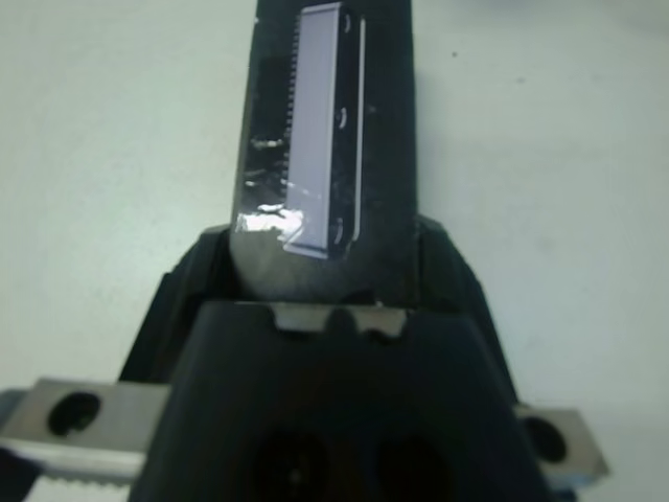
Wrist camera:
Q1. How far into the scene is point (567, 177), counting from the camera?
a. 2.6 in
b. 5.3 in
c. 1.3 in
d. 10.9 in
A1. b

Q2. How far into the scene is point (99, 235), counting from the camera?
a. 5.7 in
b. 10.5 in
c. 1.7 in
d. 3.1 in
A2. a

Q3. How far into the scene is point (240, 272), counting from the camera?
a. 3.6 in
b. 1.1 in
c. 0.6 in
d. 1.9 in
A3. a

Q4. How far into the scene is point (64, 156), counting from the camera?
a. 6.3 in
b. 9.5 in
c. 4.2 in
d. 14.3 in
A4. a

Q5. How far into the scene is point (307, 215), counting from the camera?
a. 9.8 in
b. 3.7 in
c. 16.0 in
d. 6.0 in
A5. b

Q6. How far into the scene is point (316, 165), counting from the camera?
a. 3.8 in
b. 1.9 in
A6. a

